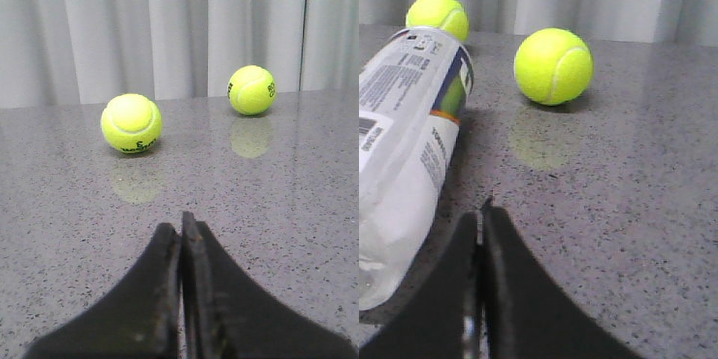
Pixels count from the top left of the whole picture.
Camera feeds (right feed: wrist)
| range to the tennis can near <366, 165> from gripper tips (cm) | 8.1 |
